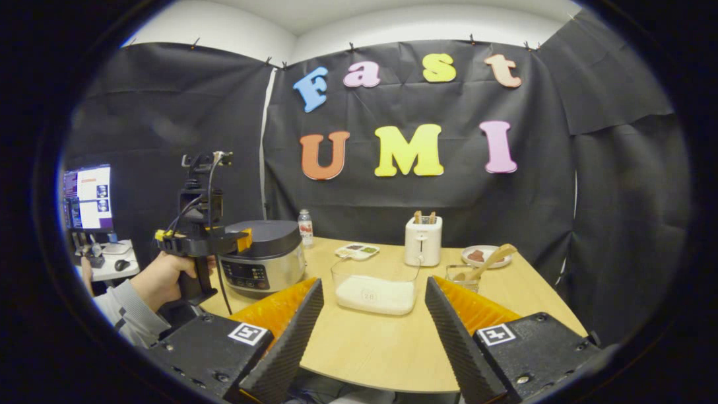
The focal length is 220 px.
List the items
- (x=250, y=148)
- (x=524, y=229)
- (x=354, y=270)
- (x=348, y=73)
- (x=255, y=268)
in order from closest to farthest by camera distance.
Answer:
(x=255, y=268)
(x=354, y=270)
(x=524, y=229)
(x=348, y=73)
(x=250, y=148)

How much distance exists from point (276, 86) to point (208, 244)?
144.8cm

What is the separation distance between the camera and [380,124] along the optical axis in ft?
3.578

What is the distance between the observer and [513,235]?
2.820 feet

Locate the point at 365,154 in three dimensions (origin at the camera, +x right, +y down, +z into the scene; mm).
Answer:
(32, -295, 1124)

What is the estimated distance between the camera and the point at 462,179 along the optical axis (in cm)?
94.8

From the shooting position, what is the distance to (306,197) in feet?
4.022

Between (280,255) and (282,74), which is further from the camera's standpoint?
(282,74)

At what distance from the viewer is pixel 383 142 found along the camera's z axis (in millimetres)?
1093

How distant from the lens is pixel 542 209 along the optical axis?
30.87 inches

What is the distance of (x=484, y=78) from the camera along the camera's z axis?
0.857 m

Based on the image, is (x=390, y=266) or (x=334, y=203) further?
(x=334, y=203)

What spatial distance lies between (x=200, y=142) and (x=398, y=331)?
148.0 cm

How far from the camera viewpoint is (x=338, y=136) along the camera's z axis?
115.4 centimetres

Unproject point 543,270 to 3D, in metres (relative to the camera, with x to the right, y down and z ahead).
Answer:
(1.039, 0.459, 0.797)

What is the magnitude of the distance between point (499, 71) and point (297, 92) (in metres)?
1.321

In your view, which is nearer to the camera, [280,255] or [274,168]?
[280,255]

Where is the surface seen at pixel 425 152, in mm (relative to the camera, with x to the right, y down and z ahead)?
(344, -292, 1025)

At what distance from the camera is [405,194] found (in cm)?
106.1

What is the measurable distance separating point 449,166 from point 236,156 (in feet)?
4.378

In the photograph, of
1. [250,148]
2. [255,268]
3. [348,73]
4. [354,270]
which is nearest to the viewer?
[255,268]

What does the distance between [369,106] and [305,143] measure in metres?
0.457

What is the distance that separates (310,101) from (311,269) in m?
1.138
